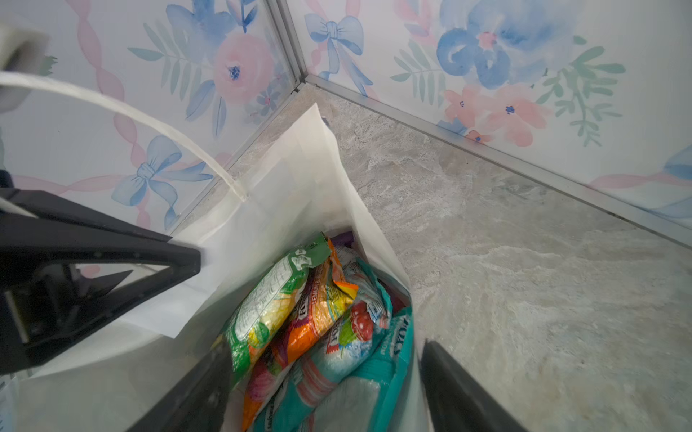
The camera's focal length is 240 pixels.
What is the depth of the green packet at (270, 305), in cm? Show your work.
Actual size: about 3.4 cm
Edge pixels: (250, 291), (286, 317)
Size in pixels = sqrt((286 - 250)^2 + (317 - 291)^2) = 44 px
Depth = focal length * actual size / size in pixels = 240 * 3.4 / 44 = 18.5 cm
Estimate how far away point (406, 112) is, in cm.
48.2
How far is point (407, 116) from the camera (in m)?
0.472
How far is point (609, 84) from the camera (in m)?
0.267
